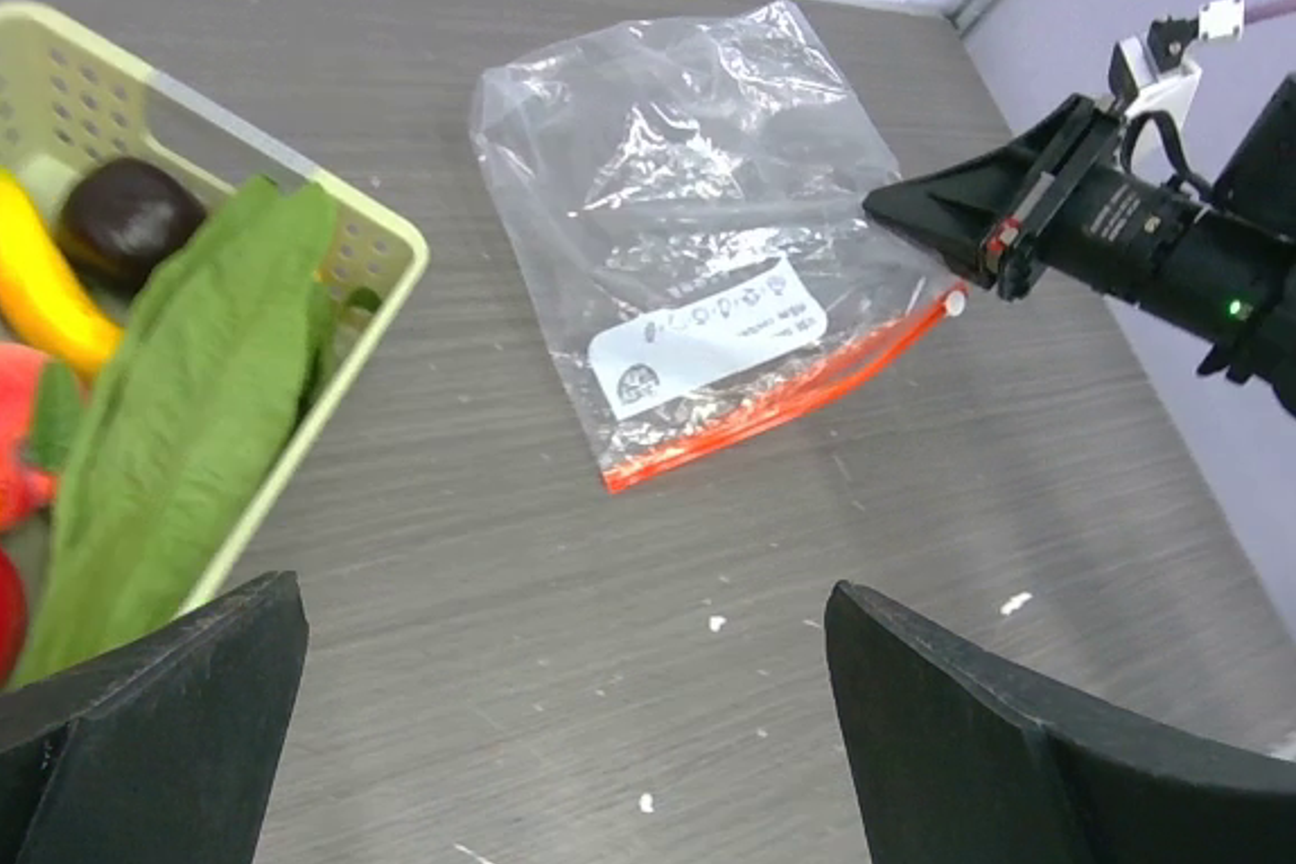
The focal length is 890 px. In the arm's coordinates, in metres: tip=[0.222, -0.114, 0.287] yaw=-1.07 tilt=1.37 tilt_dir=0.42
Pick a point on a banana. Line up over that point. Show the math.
Banana: at (46, 307)
Going straight down, the gripper lands at: (330, 801)
Error right in the image ≈ -0.149 m
Error up in the image ≈ 0.184 m
Image right, in the arm's axes = (cos(yaw), sin(yaw)) = (cos(-1.07), sin(-1.07)) = (0.480, -0.877)
Image up, in the arm's axes = (-sin(yaw), cos(yaw)) = (0.877, 0.480)
Move = error right × image right + error up × image up = -0.149 × (0.480, -0.877) + 0.184 × (0.877, 0.480) = (0.090, 0.219) m
New position = tip + move = (0.222, -0.114) + (0.090, 0.219) = (0.312, 0.105) m
Distance to move = √(0.090² + 0.219²) = 0.237 m
Lined up before the move (within 0.02 m)? 0.237 ≥ 0.02, so no
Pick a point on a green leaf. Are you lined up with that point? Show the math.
Green leaf: at (62, 398)
Going straight down, the gripper lands at: (330, 801)
Error right in the image ≈ -0.126 m
Error up in the image ≈ 0.127 m
Image right, in the arm's axes = (cos(yaw), sin(yaw)) = (cos(-1.07), sin(-1.07)) = (0.480, -0.877)
Image up, in the arm's axes = (-sin(yaw), cos(yaw)) = (0.877, 0.480)
Move = error right × image right + error up × image up = -0.126 × (0.480, -0.877) + 0.127 × (0.877, 0.480) = (0.051, 0.171) m
New position = tip + move = (0.222, -0.114) + (0.051, 0.171) = (0.273, 0.057) m
Distance to move = √(0.051² + 0.171²) = 0.178 m
Lined up (within 0.02 m)? 0.178 ≥ 0.02, so no
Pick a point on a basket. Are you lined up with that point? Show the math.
Basket: at (21, 89)
Going straight down, the gripper lands at: (330, 801)
Error right in the image ≈ -0.184 m
Error up in the image ≈ 0.290 m
Image right, in the arm's axes = (cos(yaw), sin(yaw)) = (cos(-1.07), sin(-1.07)) = (0.480, -0.877)
Image up, in the arm's axes = (-sin(yaw), cos(yaw)) = (0.877, 0.480)
Move = error right × image right + error up × image up = -0.184 × (0.480, -0.877) + 0.290 × (0.877, 0.480) = (0.166, 0.301) m
New position = tip + move = (0.222, -0.114) + (0.166, 0.301) = (0.388, 0.187) m
Distance to move = √(0.166² + 0.301²) = 0.344 m
Lined up (within 0.02 m)? 0.344 ≥ 0.02, so no
